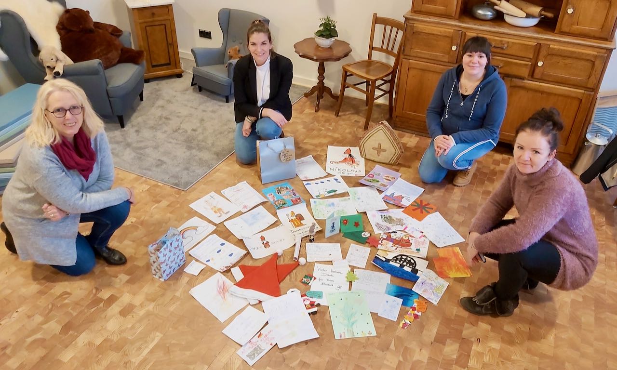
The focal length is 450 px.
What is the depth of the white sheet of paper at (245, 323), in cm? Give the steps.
Endpoints: (231, 339), (260, 310)
Real size ≈ 18.8 cm
Apparent size = √((260 − 231)² + (339 − 310)²) = 41 px
Distance = focal length × real size ÷ apparent size = 450 × 18.8 ÷ 41 = 206.3 cm
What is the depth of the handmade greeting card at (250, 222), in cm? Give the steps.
Endpoints: (230, 232), (270, 213)
Real size ≈ 26.2 cm
Apparent size = √((270 − 230)² + (232 − 213)²) = 44 px
Distance = focal length × real size ÷ apparent size = 450 × 26.2 ÷ 44 = 268.0 cm
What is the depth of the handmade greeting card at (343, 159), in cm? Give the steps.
Endpoints: (326, 161), (364, 161)
Real size ≈ 28.4 cm
Apparent size = 364 − 326 = 38 px
Distance = focal length × real size ÷ apparent size = 450 × 28.4 ÷ 38 = 336.3 cm
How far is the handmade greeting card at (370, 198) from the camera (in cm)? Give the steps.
Endpoints: (349, 188), (387, 207)
Real size ≈ 27.8 cm
Apparent size = √((387 − 349)² + (207 − 188)²) = 42 px
Distance = focal length × real size ÷ apparent size = 450 × 27.8 ÷ 42 = 297.9 cm
